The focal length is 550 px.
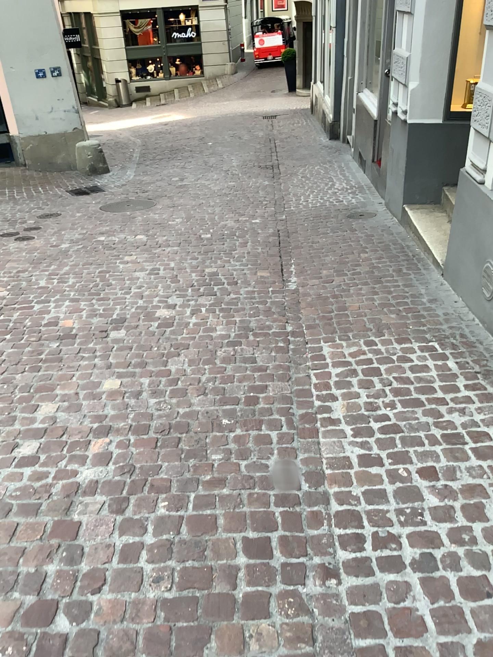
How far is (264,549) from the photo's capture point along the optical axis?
1.84 metres

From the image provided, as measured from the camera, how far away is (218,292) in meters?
4.08

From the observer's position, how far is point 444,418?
2.44 meters

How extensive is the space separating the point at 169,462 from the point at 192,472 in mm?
126

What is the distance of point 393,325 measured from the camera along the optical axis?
10.9 ft

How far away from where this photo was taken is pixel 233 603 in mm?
1656

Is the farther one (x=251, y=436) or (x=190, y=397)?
(x=190, y=397)

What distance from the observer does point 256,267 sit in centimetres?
452

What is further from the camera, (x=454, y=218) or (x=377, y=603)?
(x=454, y=218)

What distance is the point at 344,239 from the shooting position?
16.4ft

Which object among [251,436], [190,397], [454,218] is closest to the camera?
[251,436]

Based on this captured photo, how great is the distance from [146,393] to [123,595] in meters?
1.23

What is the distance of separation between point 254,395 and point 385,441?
706mm

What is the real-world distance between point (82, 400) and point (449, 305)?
91.2 inches

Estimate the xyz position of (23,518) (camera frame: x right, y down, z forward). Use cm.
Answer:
(-81, 72, 201)

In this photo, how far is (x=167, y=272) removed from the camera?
453cm

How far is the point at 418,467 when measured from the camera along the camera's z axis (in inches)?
85.1

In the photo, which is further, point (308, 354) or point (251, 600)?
point (308, 354)

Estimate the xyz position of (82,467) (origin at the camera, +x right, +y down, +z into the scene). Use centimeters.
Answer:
(-68, 60, 227)

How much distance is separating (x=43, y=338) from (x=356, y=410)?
80.6 inches

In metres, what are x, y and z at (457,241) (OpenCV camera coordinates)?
(1.43, -0.54, 3.70)

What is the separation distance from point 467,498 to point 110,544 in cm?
128

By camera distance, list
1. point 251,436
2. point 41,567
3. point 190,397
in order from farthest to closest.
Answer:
1. point 190,397
2. point 251,436
3. point 41,567
